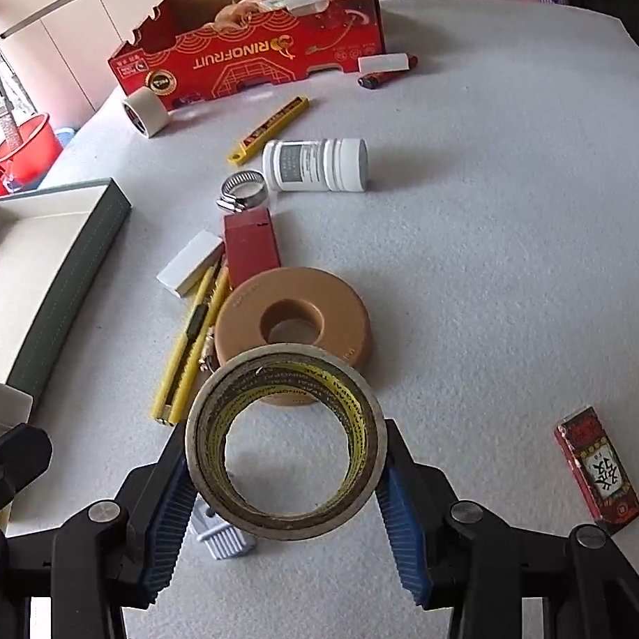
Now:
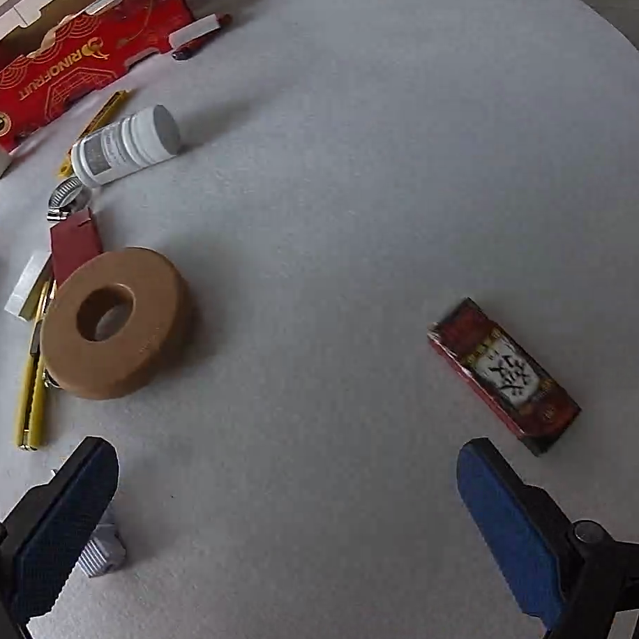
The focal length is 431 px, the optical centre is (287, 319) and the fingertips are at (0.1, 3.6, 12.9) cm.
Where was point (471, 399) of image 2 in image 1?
[571, 483]
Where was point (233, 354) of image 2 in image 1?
[399, 396]
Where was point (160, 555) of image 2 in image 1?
[289, 551]
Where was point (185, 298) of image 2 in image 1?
[369, 337]
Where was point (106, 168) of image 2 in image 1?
[297, 180]
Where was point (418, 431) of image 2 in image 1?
[529, 497]
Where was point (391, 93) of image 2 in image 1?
[552, 192]
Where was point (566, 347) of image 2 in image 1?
out of view
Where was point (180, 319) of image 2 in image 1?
[363, 355]
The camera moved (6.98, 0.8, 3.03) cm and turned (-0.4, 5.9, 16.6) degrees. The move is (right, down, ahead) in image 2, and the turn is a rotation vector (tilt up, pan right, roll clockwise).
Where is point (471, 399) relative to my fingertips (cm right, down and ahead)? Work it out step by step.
Same point in image 1: (571, 483)
Lens distortion: too large to triangulate
Depth by eye ≈ 15.4 cm
Right of the camera ≈ 7.1 cm
Down from the camera ≈ 3.1 cm
Offset = (right, down, depth) - fingertips = (7.1, 3.1, 15.4) - (0.1, 3.6, 12.9) = (7.0, -0.5, 2.5) cm
Is that point where the fingertips would close? no
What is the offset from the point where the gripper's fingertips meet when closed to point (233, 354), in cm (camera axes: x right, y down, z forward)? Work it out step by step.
Same point in image 1: (399, 396)
Lens distortion: small
Corrected for the turn = (399, 396) rotated by (0.4, -5.9, -16.6) degrees = (370, 363)
Parallax in x = 370 - 233 = 137 px
Pixels from centre = 370 - 287 = 83 px
Depth = (focal length × move right - pixels from centre × move ahead) / parallax = (431 × 6.98 - 83 × 3.03) / 137 = (3008.38 - 251.49) / 137 = 2756.89 / 137 = 20.1 cm
Right of the camera = (x - centre x) × depth / focal length = (233 - 287) × 20.1 / 431 = -2.5 cm
Down from the camera = (y - centre y) × depth / focal length = (354 - 319) × 20.1 / 431 = 1.6 cm
Offset = (right, down, depth) - fingertips = (-2.5, 1.6, 20.1) - (0.1, 3.6, 12.9) = (-2.6, -2.0, 7.2) cm
Is that point where the fingertips would close? no
